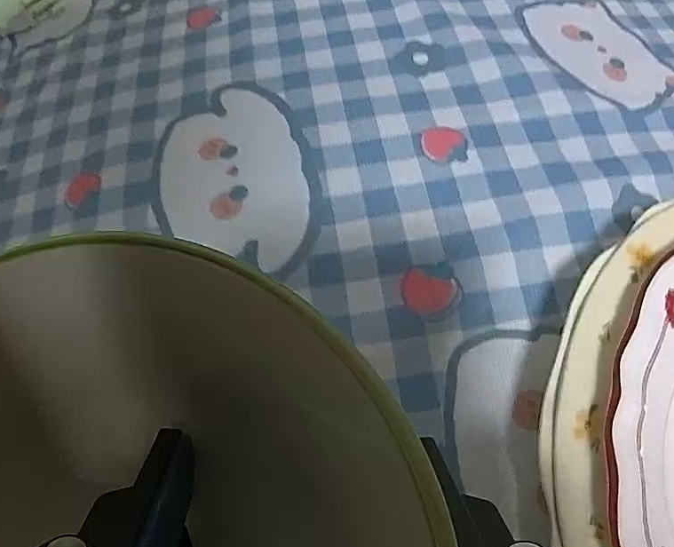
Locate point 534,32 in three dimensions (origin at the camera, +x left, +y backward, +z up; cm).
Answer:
(-11.8, -28.9, 14.4)

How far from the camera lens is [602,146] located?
0.25 m

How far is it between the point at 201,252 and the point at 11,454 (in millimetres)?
74

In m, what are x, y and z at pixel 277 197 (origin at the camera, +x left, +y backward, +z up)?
(0.027, -0.251, 0.035)

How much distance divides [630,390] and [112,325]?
142 millimetres

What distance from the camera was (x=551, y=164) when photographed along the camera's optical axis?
0.804 feet

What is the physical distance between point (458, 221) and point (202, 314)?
0.540 feet

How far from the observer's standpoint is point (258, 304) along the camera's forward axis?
8.5cm

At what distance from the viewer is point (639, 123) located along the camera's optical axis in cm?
25.3

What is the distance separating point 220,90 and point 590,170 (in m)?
0.20

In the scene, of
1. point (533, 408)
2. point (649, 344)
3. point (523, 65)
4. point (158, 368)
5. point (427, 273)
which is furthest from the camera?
point (523, 65)

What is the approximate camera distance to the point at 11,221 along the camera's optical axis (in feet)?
0.87

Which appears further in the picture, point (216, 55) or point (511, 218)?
point (216, 55)

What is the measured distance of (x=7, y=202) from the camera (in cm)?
27.1

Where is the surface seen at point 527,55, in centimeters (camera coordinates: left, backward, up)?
(-10.8, -27.9, 12.3)

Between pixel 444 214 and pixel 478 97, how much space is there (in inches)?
3.01

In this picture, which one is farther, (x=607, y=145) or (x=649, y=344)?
(x=607, y=145)

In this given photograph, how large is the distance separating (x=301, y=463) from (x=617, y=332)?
0.408ft

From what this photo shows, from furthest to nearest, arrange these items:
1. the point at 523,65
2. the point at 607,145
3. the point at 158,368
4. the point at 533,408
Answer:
1. the point at 523,65
2. the point at 607,145
3. the point at 533,408
4. the point at 158,368

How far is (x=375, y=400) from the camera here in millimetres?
73

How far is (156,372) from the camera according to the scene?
106mm

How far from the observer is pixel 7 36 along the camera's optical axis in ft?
1.15

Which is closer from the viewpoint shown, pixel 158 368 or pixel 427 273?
pixel 158 368
